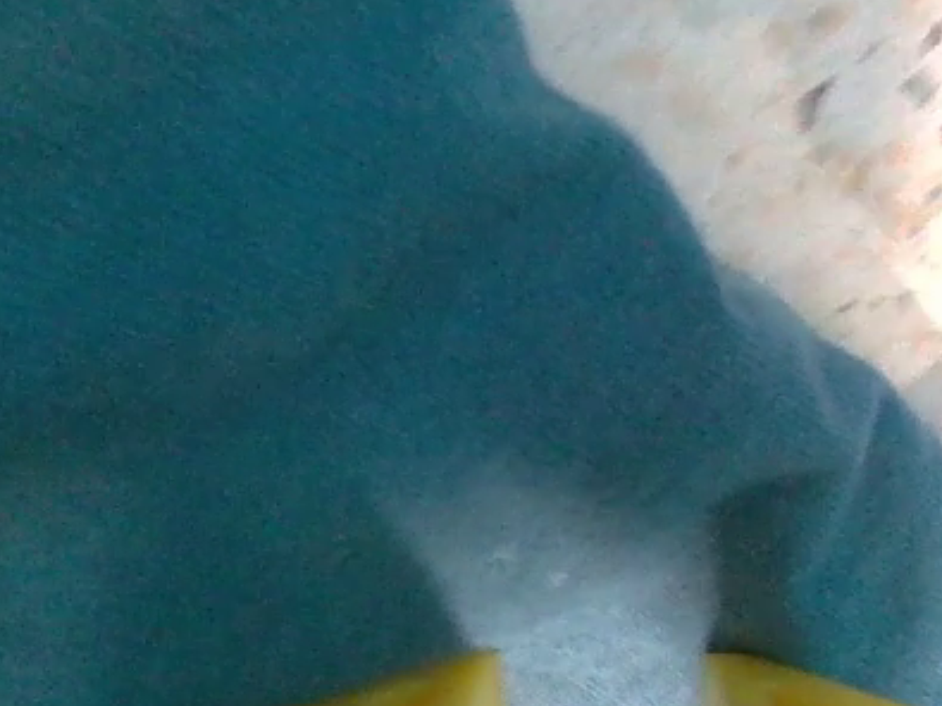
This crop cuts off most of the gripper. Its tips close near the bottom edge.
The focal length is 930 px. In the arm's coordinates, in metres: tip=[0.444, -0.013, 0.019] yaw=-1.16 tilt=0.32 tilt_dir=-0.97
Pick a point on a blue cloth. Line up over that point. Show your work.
Blue cloth: at (282, 361)
Going straight down, the gripper lands at: (588, 675)
Offset right in the image ≈ -0.025 m
Offset up in the image ≈ 0.039 m
Image right, in the arm's axes = (cos(yaw), sin(yaw)) = (cos(-1.16), sin(-1.16)) = (0.399, -0.917)
Image up, in the arm's axes = (-sin(yaw), cos(yaw)) = (0.917, 0.399)
Move = offset right · image right + offset up · image up = -0.025 · (0.399, -0.917) + 0.039 · (0.917, 0.399) = (0.026, 0.038) m
New position = tip + move = (0.444, -0.013) + (0.026, 0.038) = (0.470, 0.025) m
Length of the move = √(0.026² + 0.038²) = 0.046 m
Lined up to begin with (within 0.02 m)? 0.046 ≥ 0.02, so no
